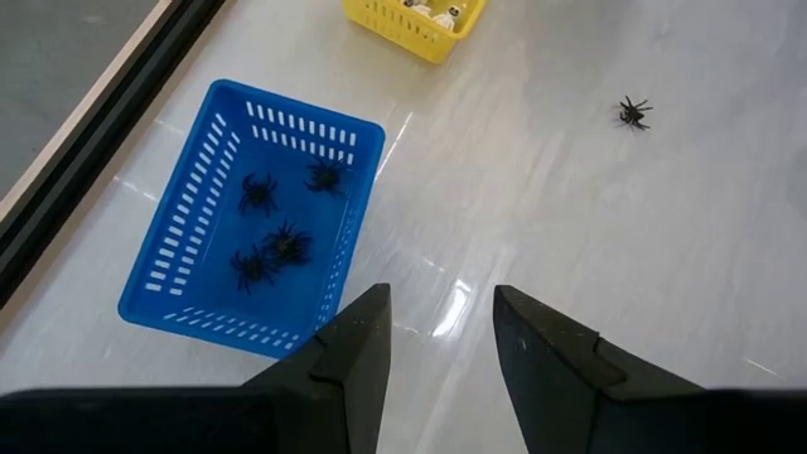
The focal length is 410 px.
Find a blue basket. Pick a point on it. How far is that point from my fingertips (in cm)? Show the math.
Where the fingertips would meet: at (444, 302), depth ≈ 11.0 cm
Blue basket: at (252, 216), depth ≈ 29.2 cm
Ahead = object depth − fingertip depth = 29.2 − 11.0 = 18.2 cm
Right of the fingertips ≈ -12.1 cm
Down from the fingertips ≈ -3.0 cm
Straight-line distance = √(ahead² + right² + down²) = √(18.2² + (-12.1)² + (-3.0)²) = 22.1 cm
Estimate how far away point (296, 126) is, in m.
0.277
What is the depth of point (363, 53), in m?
0.337
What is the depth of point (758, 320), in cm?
34.0
